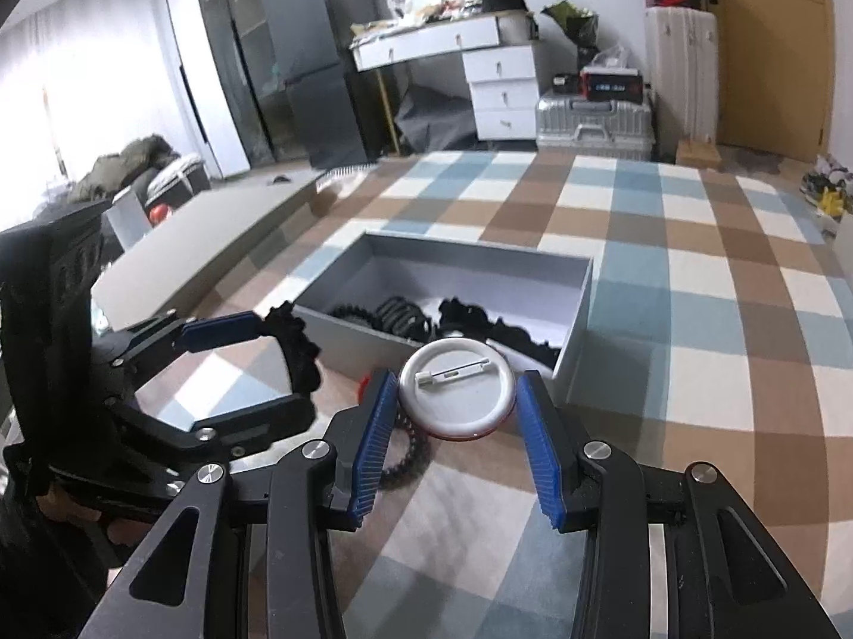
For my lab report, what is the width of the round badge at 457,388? 3.9 cm
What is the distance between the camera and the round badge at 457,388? 12.1 cm
